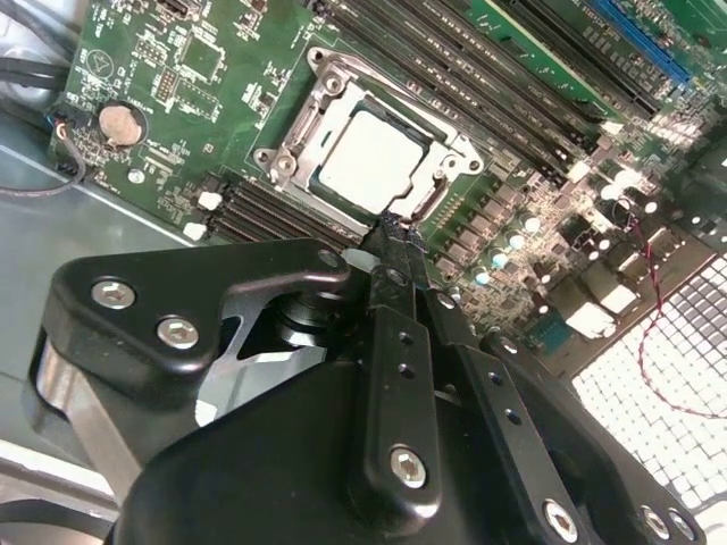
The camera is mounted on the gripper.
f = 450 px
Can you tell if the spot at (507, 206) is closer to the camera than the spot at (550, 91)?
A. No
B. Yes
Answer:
A.
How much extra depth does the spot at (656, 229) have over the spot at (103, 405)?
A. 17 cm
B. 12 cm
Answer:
A.
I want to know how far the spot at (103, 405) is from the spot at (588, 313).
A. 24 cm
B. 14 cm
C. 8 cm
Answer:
A.
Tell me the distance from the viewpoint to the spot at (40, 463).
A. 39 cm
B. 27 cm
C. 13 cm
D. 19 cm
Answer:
C.
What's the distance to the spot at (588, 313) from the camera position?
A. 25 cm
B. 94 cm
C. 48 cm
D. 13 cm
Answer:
A.
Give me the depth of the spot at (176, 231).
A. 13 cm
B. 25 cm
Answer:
B.
